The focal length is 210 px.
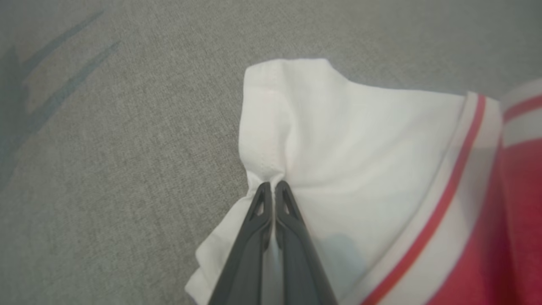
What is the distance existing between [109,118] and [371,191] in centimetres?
14.9

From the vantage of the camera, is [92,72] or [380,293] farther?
[92,72]

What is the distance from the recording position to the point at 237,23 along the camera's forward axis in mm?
131

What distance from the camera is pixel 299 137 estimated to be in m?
0.097

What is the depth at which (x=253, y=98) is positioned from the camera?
10.6cm

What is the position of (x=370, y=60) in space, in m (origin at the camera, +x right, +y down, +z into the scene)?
(0.053, -0.058, 0.110)

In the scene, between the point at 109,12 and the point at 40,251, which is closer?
the point at 40,251

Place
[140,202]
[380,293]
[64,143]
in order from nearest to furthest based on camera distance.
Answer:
[380,293] < [140,202] < [64,143]

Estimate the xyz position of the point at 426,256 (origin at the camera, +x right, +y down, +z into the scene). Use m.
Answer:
(0.064, 0.036, 0.084)

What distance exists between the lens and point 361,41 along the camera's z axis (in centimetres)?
11.5

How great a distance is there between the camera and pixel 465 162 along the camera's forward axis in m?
0.090

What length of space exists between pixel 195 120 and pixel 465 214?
0.133m

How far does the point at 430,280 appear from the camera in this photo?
81mm

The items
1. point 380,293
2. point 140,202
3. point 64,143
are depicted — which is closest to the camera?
point 380,293

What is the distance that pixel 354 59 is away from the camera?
11.2 cm

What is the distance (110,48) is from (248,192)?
0.486 ft

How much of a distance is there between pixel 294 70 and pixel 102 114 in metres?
0.118

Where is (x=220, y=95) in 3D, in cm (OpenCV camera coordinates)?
(-2.7, -4.0, 11.4)

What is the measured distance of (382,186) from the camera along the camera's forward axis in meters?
0.091

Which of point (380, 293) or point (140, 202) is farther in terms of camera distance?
point (140, 202)

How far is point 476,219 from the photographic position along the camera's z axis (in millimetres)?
85

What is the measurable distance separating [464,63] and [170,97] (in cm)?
16.0

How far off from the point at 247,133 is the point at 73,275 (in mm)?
112
